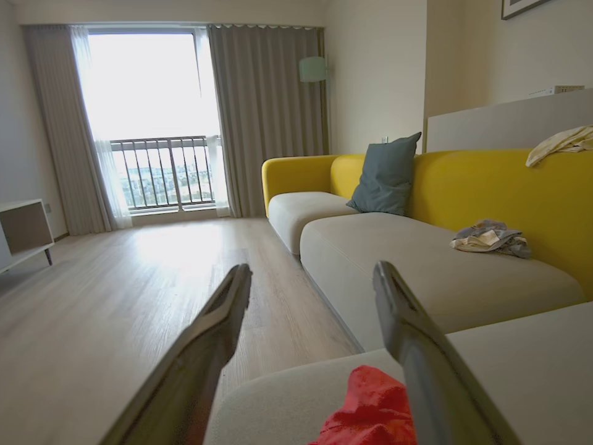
foreground pick, the surface at [477, 248] vs the surface at [122, 292] = surface at [477, 248]
z offset the surface at [78, 22] from the surface at [332, 311] (centimetres) = 151
depth at the surface at [10, 232] (centimetres) = 191
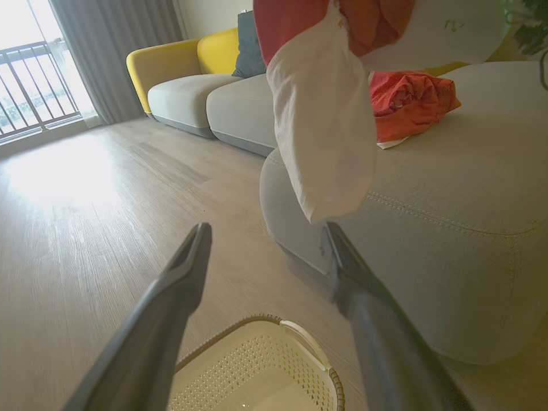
foreground pick, the surface at [150, 166] vs the surface at [459, 296] = surface at [459, 296]
z offset the surface at [476, 376] from the surface at [482, 303] (centimetres) = 15
depth at the surface at [34, 232] (centimetres) = 127
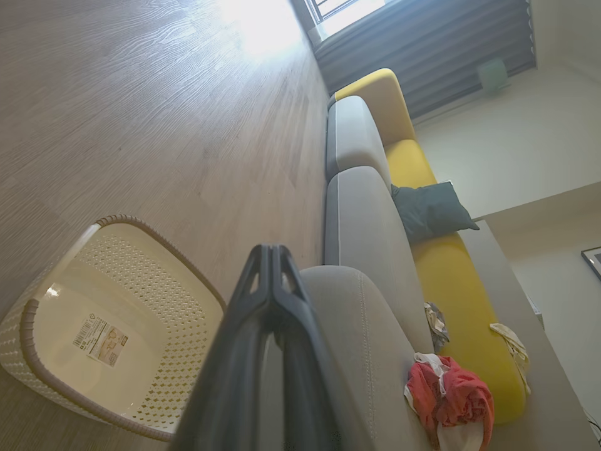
foreground pick, the surface at [558, 104] vs the surface at [68, 66] = surface at [68, 66]
depth at the surface at [385, 66] (centimetres) = 338
